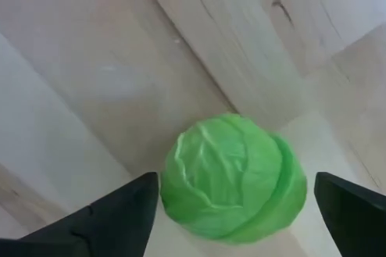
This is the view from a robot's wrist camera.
Q: How much must you move, and which ways, to put your fingers on the green cabbage-like ball at pixel (233, 179) in centimeters? Use a full sentence.
A: The TCP reaches the green cabbage-like ball at pixel (233, 179) after a tool-frame translation of 0.6 centimeters left, 1.3 centimeters up and 1.9 centimeters back.
